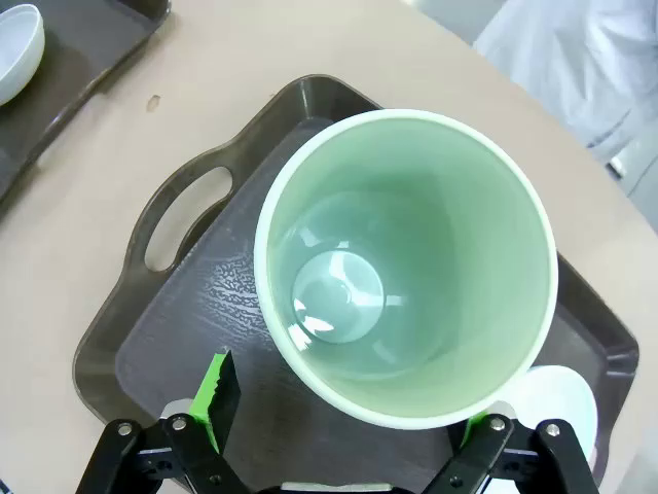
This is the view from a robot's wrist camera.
(1) How distant is the white bowl at x=555, y=407 from the spot at pixel x=565, y=282?
Solution: around 10.4 cm
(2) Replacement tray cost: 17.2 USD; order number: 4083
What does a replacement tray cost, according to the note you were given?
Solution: A replacement tray costs 17.2 USD.
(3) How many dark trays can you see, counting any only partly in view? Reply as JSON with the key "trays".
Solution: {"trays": 2}
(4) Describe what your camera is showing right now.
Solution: A big, empty pale green container sits above a dark tray with a handle on a beige surface, with black gripper fingers at the bottom edge.
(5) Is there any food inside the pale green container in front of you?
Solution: No, it's empty.
